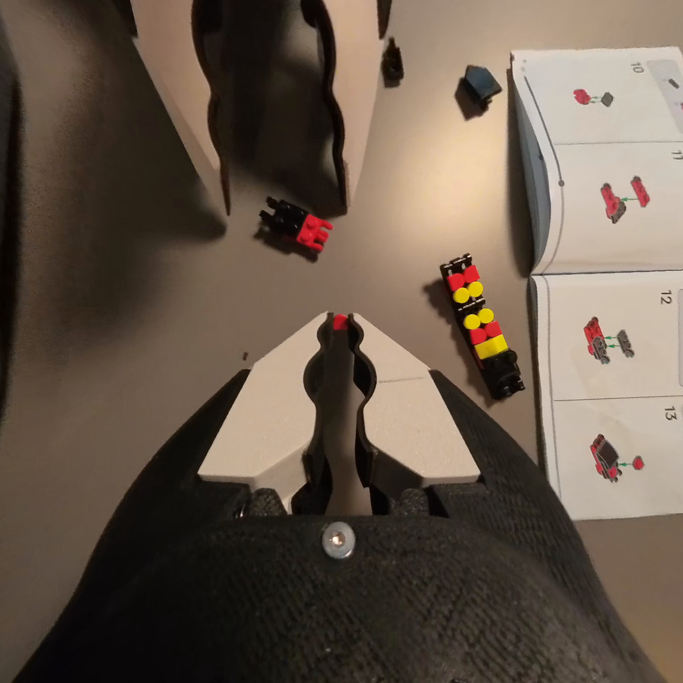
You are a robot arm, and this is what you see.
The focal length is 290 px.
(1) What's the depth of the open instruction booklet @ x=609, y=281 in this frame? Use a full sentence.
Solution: The open instruction booklet @ x=609, y=281 appears at a camera distance of 16.2 centimetres.
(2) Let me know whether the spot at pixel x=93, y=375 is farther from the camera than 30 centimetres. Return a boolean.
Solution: False
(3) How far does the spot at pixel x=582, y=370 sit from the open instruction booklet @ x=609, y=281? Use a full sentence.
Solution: The 3D distance between the open instruction booklet @ x=609, y=281 and the spot at pixel x=582, y=370 comes to 5.3 centimetres.
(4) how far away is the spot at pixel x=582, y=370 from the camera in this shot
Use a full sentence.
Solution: The estimated depth of the spot at pixel x=582, y=370 from the camera is 15.9 centimetres.
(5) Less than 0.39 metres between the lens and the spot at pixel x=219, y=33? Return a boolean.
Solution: True
